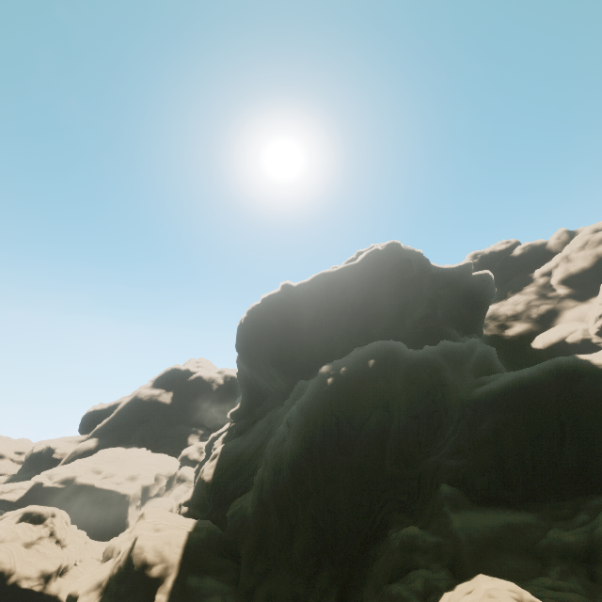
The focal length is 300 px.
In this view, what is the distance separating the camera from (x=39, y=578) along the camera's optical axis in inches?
1288

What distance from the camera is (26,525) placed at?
3662 centimetres

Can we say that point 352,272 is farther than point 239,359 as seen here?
No

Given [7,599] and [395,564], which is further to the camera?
[7,599]

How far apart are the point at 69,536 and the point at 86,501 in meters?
30.4

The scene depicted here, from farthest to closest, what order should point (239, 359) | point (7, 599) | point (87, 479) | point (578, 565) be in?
point (87, 479), point (239, 359), point (7, 599), point (578, 565)

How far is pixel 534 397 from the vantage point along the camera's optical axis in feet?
80.5

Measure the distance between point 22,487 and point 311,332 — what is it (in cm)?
7361

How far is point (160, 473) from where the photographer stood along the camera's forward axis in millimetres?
75125

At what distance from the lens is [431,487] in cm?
2419

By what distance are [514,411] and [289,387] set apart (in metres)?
32.3

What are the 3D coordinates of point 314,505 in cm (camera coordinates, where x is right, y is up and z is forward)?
(110, -1649, 2427)

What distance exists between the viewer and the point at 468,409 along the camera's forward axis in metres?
27.9

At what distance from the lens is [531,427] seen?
76.5ft

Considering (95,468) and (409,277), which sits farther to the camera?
(95,468)

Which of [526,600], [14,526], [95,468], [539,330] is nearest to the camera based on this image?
[526,600]

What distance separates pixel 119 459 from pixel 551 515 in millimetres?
90661

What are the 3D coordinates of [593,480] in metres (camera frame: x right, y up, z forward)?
(20.00, -12.27, 20.61)

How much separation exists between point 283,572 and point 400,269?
40.9 m

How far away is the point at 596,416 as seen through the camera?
21.8 metres

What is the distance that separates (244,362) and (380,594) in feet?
147

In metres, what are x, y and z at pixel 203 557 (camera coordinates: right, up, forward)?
(-9.39, -24.72, 29.03)

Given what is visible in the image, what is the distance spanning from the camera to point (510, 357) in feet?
262
